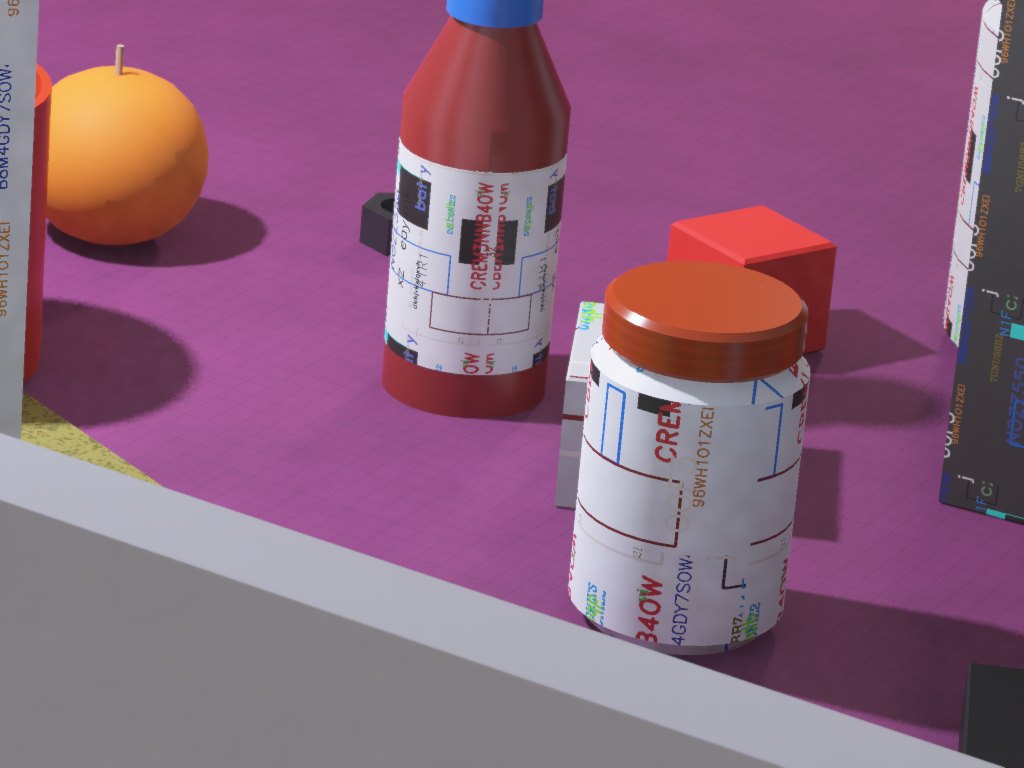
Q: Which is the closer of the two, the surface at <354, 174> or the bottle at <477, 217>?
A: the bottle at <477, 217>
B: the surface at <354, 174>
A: A
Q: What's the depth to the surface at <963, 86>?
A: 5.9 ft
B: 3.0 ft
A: A
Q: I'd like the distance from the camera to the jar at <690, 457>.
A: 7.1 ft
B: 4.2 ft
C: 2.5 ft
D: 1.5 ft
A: B
